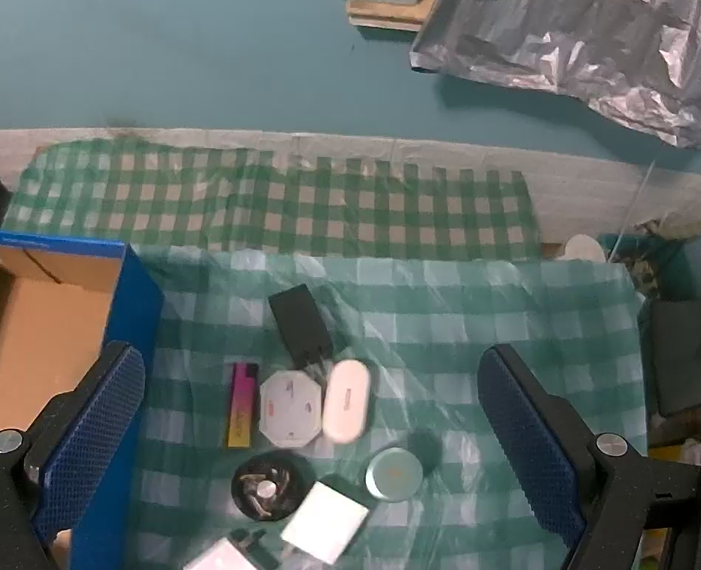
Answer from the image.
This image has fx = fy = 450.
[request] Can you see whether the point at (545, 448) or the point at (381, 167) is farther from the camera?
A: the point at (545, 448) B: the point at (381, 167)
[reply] B: the point at (381, 167)
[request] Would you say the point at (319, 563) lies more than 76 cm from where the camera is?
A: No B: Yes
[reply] A: No
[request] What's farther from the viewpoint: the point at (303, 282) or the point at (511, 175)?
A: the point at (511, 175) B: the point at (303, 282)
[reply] A: the point at (511, 175)
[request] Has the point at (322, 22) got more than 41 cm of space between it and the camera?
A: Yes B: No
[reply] A: Yes
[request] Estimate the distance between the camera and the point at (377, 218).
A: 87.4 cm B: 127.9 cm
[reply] A: 87.4 cm
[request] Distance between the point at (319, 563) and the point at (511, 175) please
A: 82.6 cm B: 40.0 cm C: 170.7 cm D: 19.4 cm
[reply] A: 82.6 cm
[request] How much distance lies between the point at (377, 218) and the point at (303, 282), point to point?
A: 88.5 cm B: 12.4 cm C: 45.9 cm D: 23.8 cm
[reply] C: 45.9 cm
